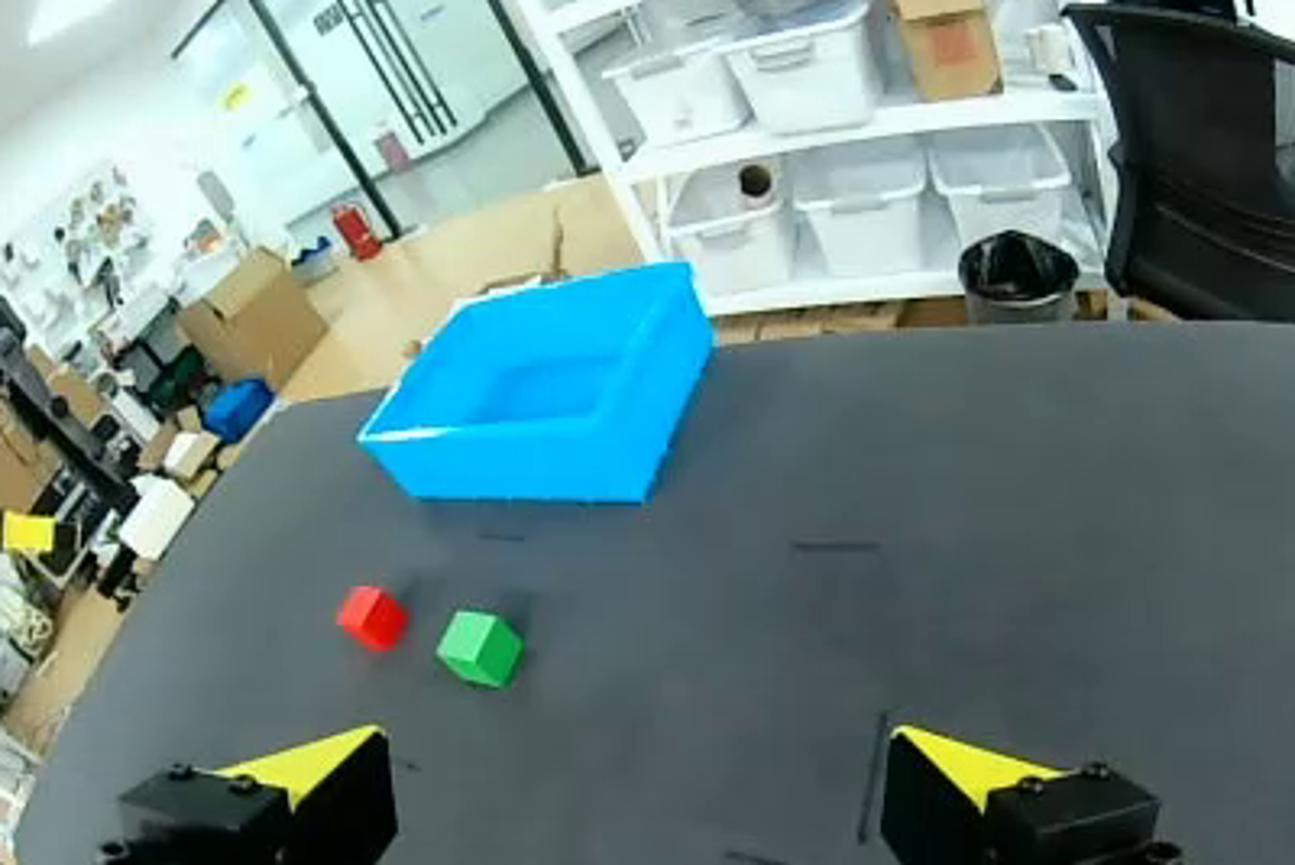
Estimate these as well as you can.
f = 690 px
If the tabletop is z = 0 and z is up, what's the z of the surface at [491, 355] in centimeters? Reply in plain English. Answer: The surface at [491, 355] is 2.6 centimeters above the tabletop.
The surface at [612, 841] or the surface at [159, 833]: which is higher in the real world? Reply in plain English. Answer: Of the surface at [612, 841] and the surface at [159, 833], the surface at [159, 833] is higher.
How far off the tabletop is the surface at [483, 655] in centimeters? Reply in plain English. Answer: The surface at [483, 655] is 2.3 centimeters above the tabletop.
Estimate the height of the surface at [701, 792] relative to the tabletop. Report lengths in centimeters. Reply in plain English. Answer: Measured up from the tabletop, the surface at [701, 792] is at 0.0 centimeters.
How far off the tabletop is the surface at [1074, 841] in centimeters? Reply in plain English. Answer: The surface at [1074, 841] is 18.9 centimeters above the tabletop.
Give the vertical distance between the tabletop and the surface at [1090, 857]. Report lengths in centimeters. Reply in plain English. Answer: Measured up from the tabletop, the surface at [1090, 857] is at 18.5 centimeters.
